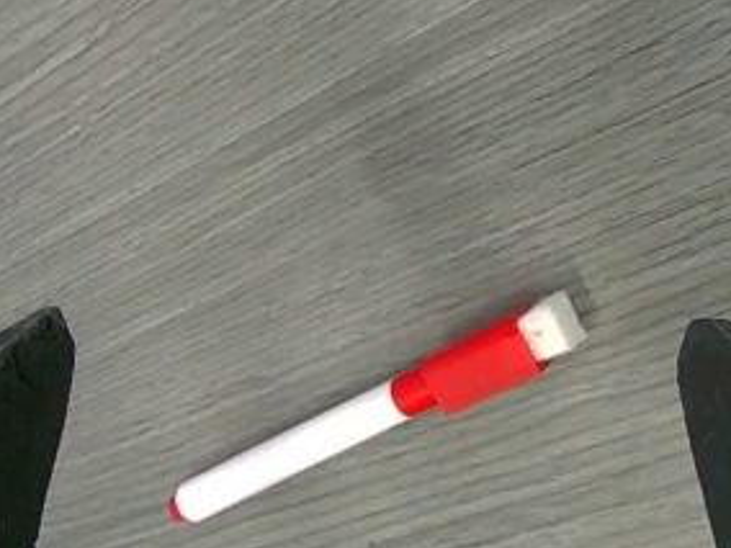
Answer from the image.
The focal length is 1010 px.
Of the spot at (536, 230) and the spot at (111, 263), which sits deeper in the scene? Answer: the spot at (111, 263)
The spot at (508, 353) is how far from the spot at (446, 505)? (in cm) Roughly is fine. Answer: 5 cm
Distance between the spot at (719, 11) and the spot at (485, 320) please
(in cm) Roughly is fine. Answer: 7 cm
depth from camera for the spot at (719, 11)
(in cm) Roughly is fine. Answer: 17 cm
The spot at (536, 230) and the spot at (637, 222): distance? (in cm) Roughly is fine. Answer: 2 cm
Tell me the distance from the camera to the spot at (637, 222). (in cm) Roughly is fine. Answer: 19 cm
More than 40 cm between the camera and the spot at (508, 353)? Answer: nope
